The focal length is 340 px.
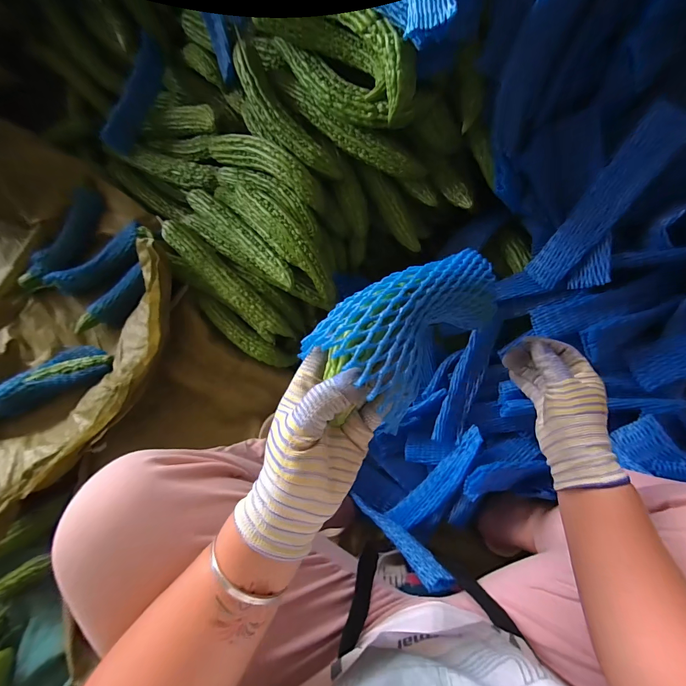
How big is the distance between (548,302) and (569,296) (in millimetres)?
31

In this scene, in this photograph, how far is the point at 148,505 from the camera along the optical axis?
0.280 meters

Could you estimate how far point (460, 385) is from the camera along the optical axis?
55.2 centimetres

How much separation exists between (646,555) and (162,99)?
40.98 inches

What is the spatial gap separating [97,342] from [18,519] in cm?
34.4

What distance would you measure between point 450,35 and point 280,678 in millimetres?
693

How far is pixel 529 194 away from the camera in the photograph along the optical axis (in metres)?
0.494

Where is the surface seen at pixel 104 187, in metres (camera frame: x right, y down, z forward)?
(-0.538, -0.350, 0.771)

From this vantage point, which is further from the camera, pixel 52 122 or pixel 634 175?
pixel 52 122

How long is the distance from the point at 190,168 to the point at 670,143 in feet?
2.507

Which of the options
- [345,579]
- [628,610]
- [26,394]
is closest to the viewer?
[628,610]

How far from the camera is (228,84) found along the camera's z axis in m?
0.619

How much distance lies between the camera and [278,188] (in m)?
0.550

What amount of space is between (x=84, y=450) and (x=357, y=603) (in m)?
0.554

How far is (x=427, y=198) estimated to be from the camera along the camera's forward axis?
544 millimetres

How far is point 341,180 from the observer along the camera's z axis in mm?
531

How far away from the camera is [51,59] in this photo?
767 mm

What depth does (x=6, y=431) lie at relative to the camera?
0.674m

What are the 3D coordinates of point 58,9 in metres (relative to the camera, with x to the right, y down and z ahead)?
(-0.585, -0.686, 0.706)

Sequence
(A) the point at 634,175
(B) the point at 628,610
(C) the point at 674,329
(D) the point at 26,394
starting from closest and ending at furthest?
(B) the point at 628,610 → (A) the point at 634,175 → (C) the point at 674,329 → (D) the point at 26,394

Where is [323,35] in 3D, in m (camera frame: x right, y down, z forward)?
(-0.026, -0.423, 0.469)

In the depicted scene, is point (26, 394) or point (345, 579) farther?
point (26, 394)
